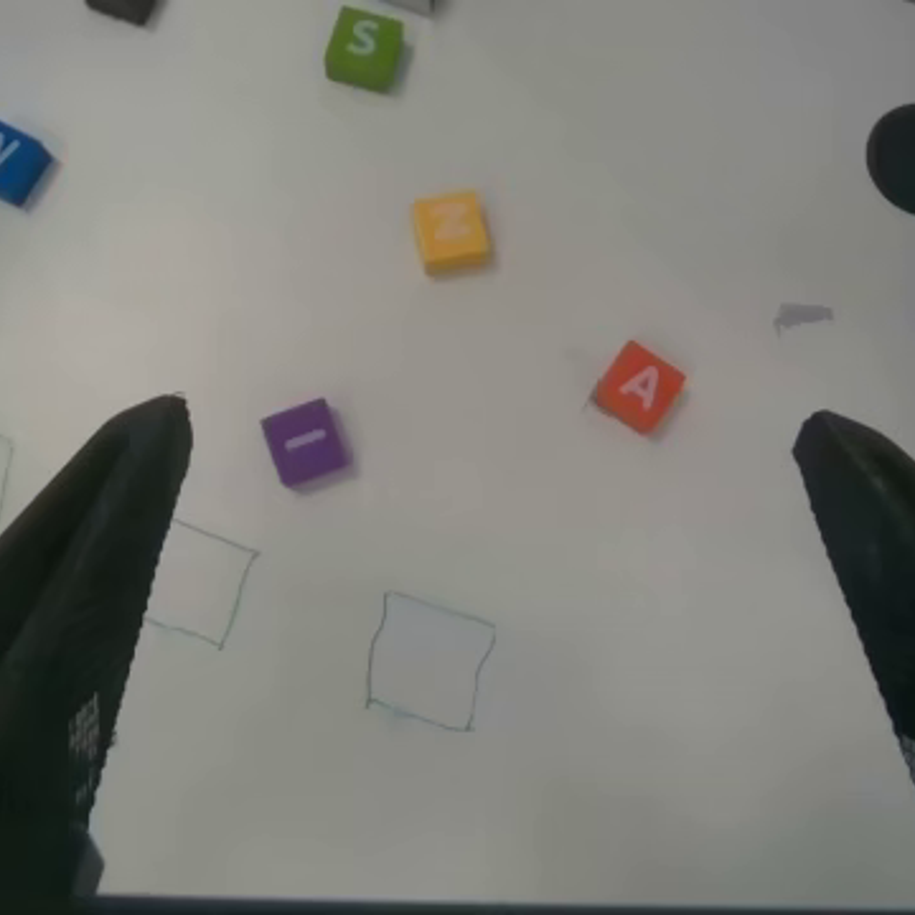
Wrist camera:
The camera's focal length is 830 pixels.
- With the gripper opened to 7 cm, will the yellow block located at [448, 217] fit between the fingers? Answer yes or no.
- yes
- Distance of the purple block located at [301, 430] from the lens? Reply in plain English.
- 35.3 cm or so.
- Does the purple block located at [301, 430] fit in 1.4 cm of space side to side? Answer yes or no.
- no
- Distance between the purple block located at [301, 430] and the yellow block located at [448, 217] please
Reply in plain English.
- They're about 11.6 cm apart.
